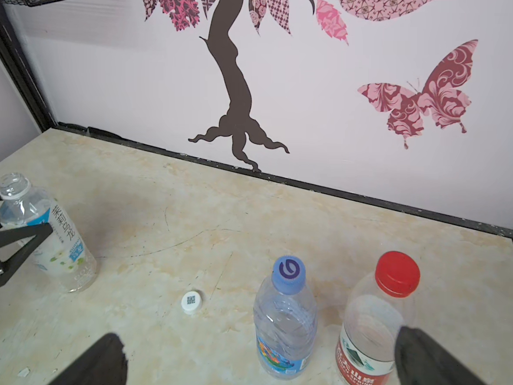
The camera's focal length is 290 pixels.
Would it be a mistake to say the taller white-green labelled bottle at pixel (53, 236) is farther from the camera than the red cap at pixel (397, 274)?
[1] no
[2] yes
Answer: 1
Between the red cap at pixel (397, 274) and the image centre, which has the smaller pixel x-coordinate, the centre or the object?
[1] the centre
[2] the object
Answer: 1
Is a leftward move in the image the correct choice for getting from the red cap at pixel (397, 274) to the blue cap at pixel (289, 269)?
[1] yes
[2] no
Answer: 1
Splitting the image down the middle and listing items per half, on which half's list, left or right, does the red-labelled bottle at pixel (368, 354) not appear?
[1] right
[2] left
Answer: 2
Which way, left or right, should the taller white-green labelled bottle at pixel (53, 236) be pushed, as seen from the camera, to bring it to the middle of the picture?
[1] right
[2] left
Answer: 1
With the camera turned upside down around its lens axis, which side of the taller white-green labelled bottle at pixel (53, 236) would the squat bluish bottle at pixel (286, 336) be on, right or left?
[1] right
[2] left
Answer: 2
